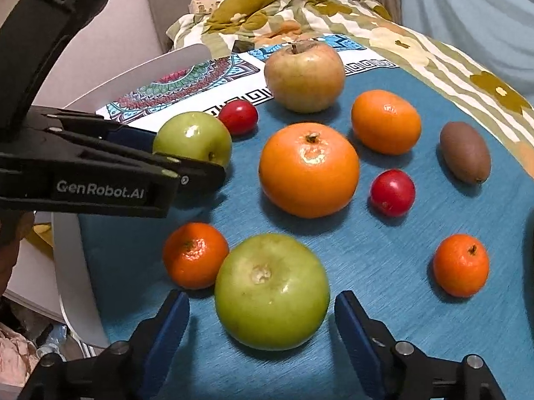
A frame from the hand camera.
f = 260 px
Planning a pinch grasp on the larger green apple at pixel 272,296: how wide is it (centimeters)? About 4.7 centimeters.
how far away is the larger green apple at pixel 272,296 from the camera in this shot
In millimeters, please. About 93 millimeters.
